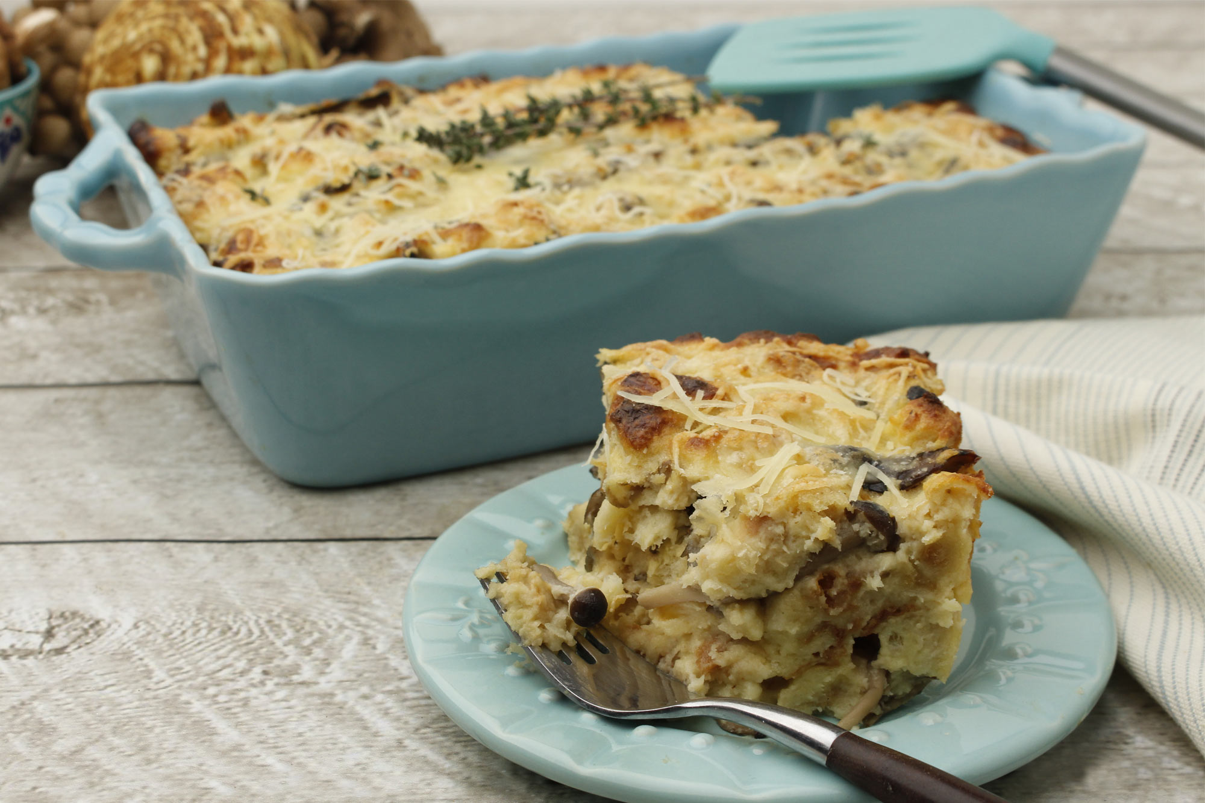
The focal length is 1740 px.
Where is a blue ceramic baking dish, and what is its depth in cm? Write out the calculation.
Pixel: (579, 288)
Opposite edges: (65, 255), (1111, 212)
Size in pixels = sqrt((1111 - 65)^2 + (255 - 212)^2) = 1047 px
True size: about 31.8 cm
Depth = focal length * true size / size in pixels = 1740 * 31.8 / 1047 = 52.8 cm
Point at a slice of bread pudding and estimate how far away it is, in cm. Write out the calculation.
Pixel: (767, 523)
Opposite edges: (478, 574), (977, 520)
Size in pixels = sqrt((977 - 478)^2 + (574 - 520)^2) = 502 px
True size: about 12.2 cm
Depth = focal length * true size / size in pixels = 1740 * 12.2 / 502 = 42.3 cm
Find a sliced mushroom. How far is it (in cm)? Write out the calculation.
Pixel: (899, 463)
Opposite edges: (820, 458), (973, 463)
Size in pixels = sqrt((973 - 820)^2 + (463 - 458)^2) = 153 px
True size: about 3.7 cm
Depth = focal length * true size / size in pixels = 1740 * 3.7 / 153 = 42.1 cm
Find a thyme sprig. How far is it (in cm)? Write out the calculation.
Pixel: (561, 117)
Opposite edges: (414, 139), (718, 96)
Size in pixels = sqrt((718 - 414)^2 + (139 - 96)^2) = 307 px
True size: about 10.9 cm
Depth = focal length * true size / size in pixels = 1740 * 10.9 / 307 = 61.8 cm
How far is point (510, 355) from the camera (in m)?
0.517
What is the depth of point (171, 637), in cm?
46.1
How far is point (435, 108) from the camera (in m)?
0.635
